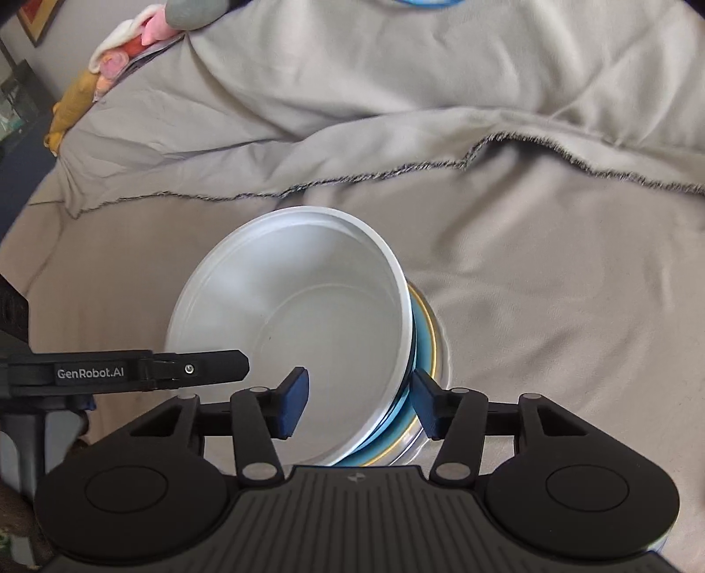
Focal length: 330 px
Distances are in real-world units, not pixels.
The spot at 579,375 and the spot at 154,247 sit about 60.7 cm from each other.
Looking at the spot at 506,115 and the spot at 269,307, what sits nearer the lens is the spot at 269,307.
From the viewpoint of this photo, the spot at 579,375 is 20.5 cm away.
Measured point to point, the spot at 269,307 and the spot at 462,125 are 36.2 cm apart.
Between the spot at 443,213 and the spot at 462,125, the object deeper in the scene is the spot at 462,125.
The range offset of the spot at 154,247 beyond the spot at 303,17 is 15.9 cm.
